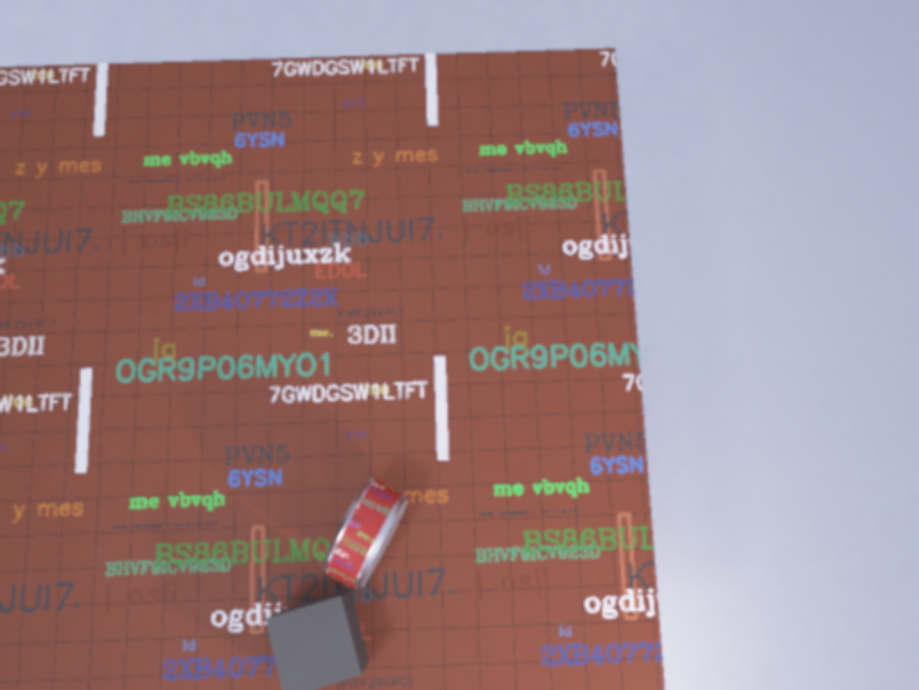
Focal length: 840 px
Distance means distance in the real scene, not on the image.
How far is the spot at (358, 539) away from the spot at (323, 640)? 85 mm
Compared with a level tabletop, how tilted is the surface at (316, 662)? 0 deg
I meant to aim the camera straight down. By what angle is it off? 11 deg
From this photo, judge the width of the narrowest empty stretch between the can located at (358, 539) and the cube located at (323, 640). 8 mm
